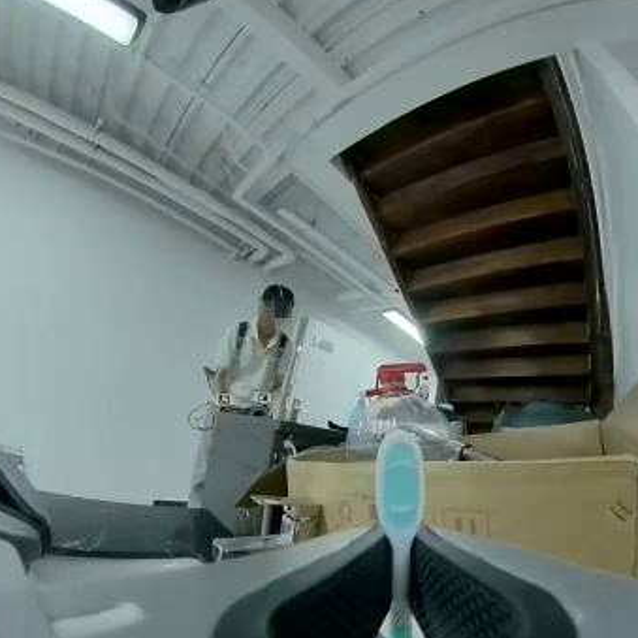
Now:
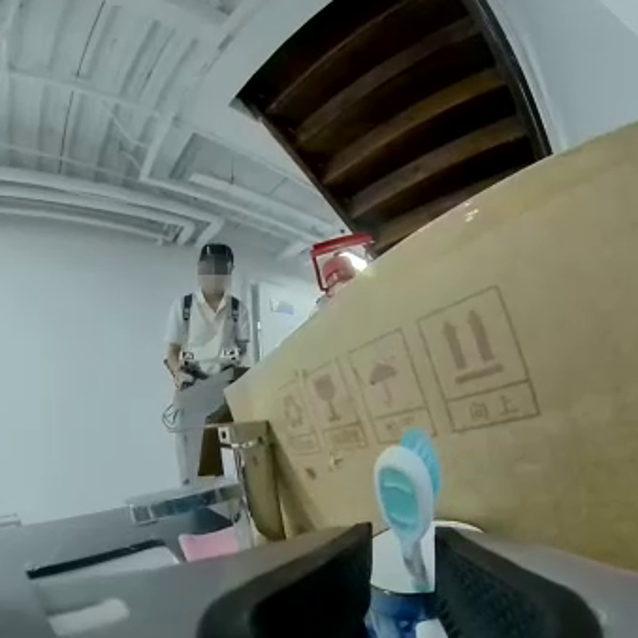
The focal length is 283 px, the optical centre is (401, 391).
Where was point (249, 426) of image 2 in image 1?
[304, 505]
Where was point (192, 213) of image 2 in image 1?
[269, 240]
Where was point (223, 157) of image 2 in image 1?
[309, 199]
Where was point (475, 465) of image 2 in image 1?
hidden
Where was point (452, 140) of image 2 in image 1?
[515, 245]
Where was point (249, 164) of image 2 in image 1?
[330, 213]
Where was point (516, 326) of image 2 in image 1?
[491, 538]
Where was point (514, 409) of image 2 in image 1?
hidden
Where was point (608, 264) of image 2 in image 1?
[543, 529]
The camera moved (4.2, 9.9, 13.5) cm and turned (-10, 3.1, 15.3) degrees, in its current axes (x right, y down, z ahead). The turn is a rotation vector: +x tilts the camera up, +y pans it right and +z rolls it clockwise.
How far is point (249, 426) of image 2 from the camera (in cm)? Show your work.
Same point in image 1: (304, 505)
Lens distortion: too large to triangulate
Depth by eye ≈ 27.9 cm
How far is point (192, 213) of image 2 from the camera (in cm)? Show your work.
Same point in image 1: (269, 240)
Lens distortion: too large to triangulate
Depth by eye ≈ 160.1 cm
